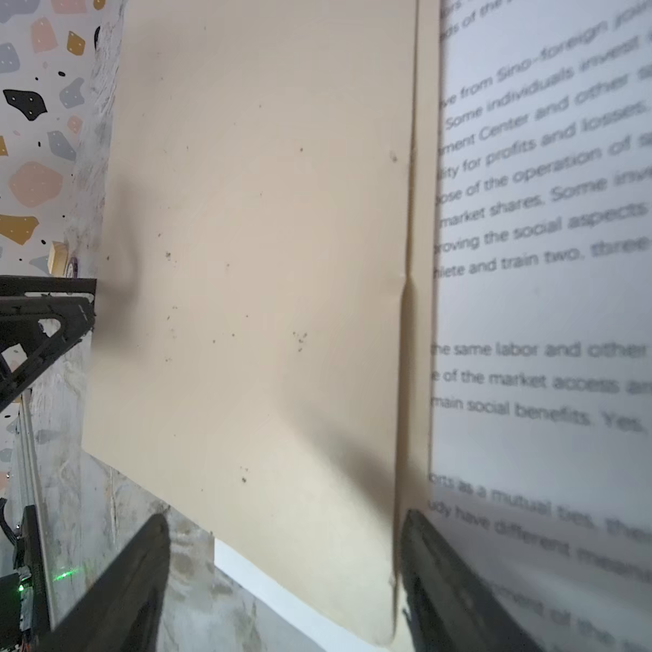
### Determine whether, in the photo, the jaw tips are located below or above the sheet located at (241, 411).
Below.

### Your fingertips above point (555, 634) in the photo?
Yes.

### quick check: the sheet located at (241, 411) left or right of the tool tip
Left!

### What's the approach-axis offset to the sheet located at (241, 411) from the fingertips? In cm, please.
About 5.3 centimetres.

